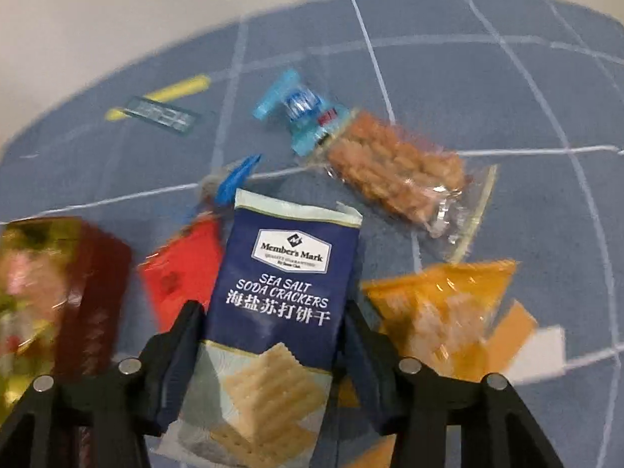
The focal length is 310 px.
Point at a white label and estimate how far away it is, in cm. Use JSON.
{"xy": [284, 250], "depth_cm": 12.1}
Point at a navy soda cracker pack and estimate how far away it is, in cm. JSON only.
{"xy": [256, 399], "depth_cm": 9.4}
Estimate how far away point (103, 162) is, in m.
0.280
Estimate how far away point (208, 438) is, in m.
0.088
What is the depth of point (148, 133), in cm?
27.0
